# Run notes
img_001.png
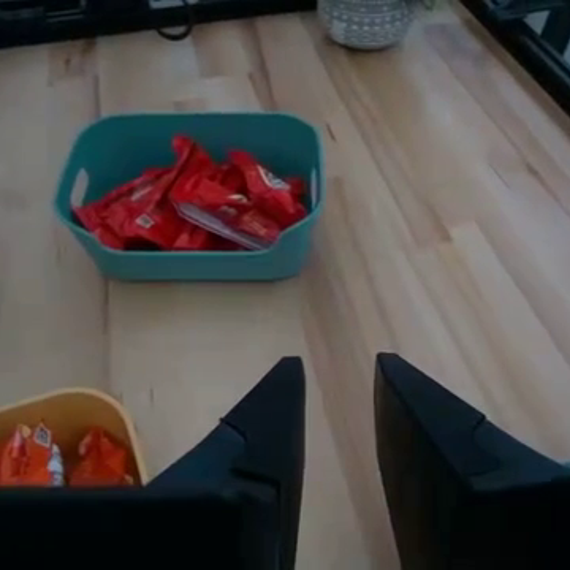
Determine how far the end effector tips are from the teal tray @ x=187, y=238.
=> ~21 centimeters
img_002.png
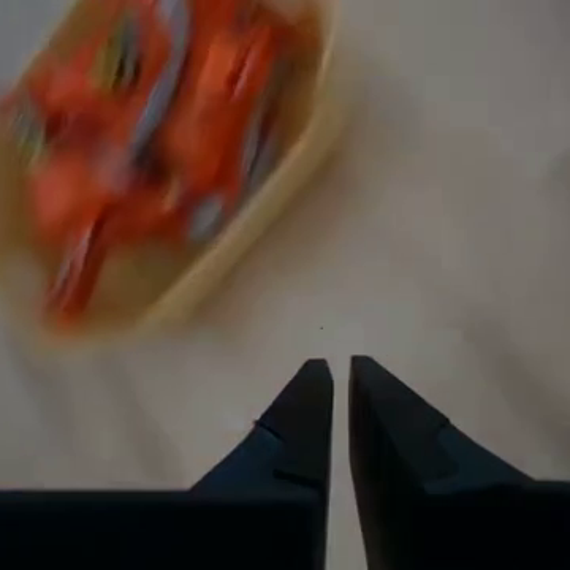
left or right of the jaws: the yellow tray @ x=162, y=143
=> left
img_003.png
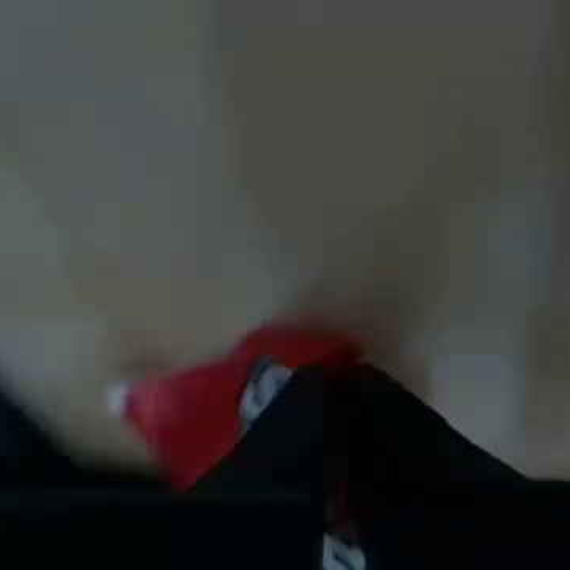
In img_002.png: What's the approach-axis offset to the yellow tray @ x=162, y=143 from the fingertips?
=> ~8 centimeters
